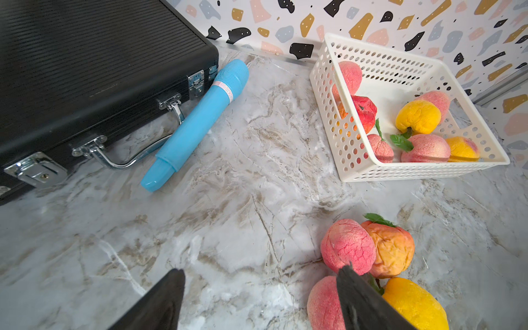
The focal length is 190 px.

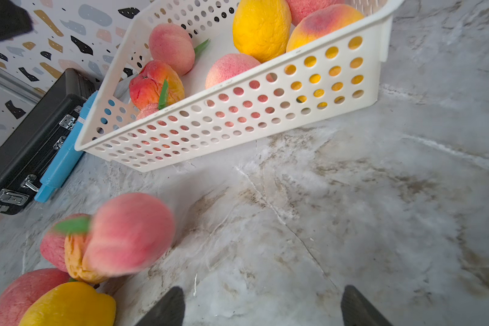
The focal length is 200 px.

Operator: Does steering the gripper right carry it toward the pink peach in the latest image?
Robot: No
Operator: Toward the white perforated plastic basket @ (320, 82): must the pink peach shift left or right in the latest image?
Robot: Right
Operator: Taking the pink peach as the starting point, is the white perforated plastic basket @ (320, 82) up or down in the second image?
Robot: Up
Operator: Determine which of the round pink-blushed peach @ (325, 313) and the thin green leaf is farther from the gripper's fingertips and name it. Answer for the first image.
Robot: The thin green leaf
